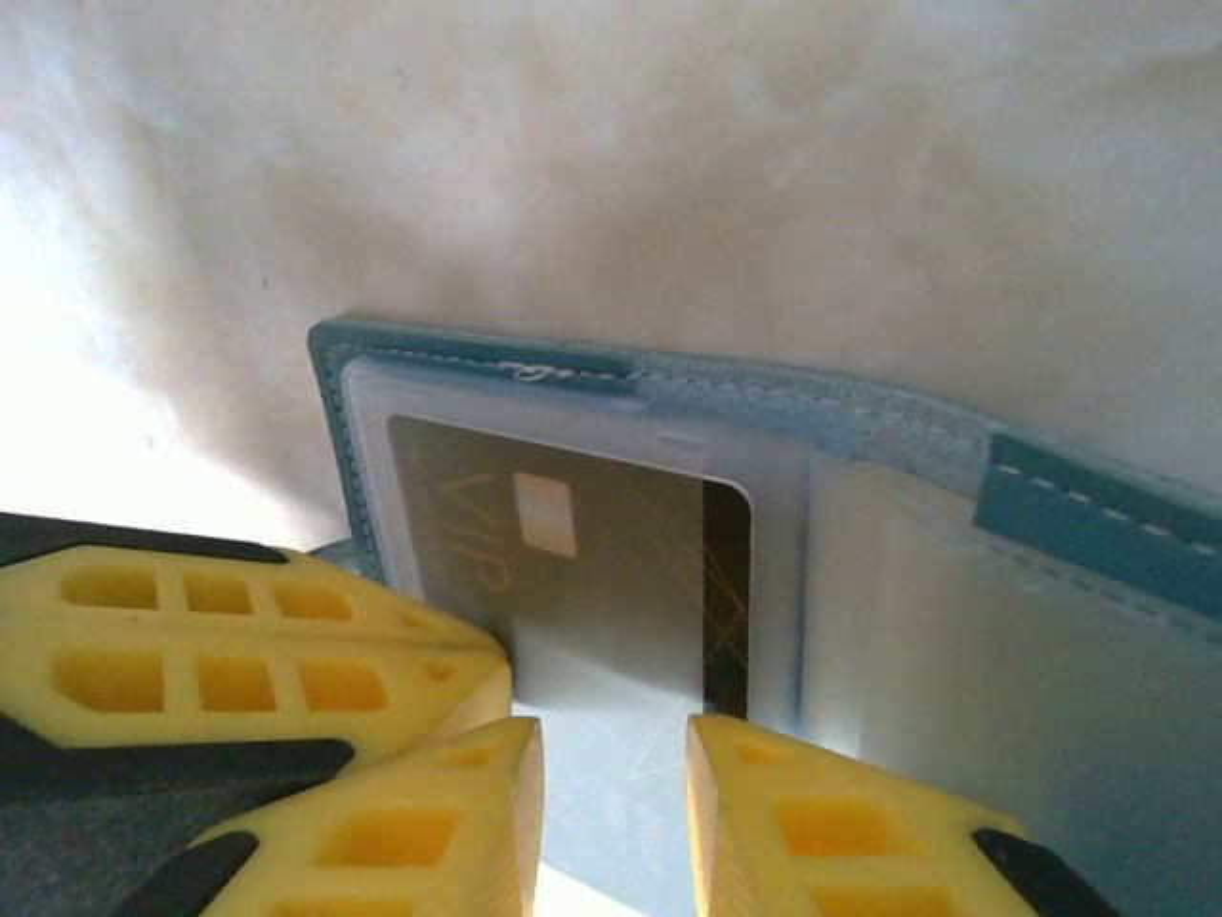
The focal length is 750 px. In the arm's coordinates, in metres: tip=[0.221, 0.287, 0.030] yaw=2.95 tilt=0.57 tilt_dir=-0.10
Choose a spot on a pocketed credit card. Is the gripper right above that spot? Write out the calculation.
Pocketed credit card: at (573, 564)
Going straight down, the gripper lands at: (655, 700)
Offset right in the picture ≈ -0.014 m
Offset up in the picture ≈ 0.018 m
Picture right, in the arm's axes = (cos(yaw), sin(yaw)) = (cos(2.95), sin(2.95)) = (-0.982, 0.190)
Picture up, in the arm's axes = (-sin(yaw), cos(yaw)) = (-0.190, -0.982)
Move = offset right × picture right + offset up × picture up = -0.014 × (-0.982, 0.190) + 0.018 × (-0.190, -0.982) = (0.010, -0.020) m
New position = tip + move = (0.221, 0.287) + (0.010, -0.020) = (0.231, 0.267) m
Length of the move = √(0.010² + (-0.020)²) = 0.022 m
Lined up (within 0.02 m)? 0.022 ≥ 0.02, so no
